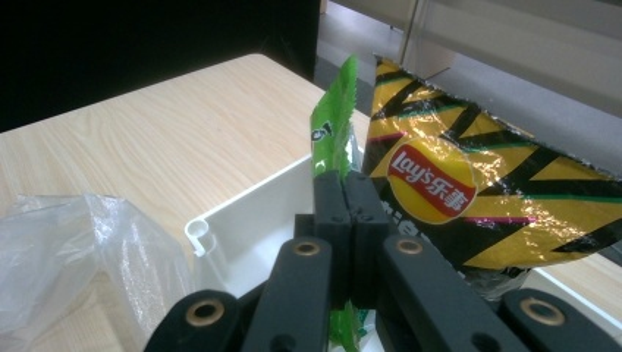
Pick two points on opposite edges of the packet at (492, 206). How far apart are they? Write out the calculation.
True span ≈ 13.7 cm
Edges: (367, 140), (584, 255)
Apparent span = sqrt((584 - 367)^2 + (255 - 140)^2) = 246 px
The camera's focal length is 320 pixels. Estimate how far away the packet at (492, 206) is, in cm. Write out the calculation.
Distance from the camera = focal length * true span / apparent span = 320 * 13.7 / 246 = 17.8 cm
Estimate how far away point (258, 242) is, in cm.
34.1
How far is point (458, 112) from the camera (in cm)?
18.6
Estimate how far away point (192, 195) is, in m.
0.39
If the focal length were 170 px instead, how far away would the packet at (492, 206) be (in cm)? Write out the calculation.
Distance from the camera = focal length * true span / apparent span = 170 * 13.7 / 246 = 9.5 cm
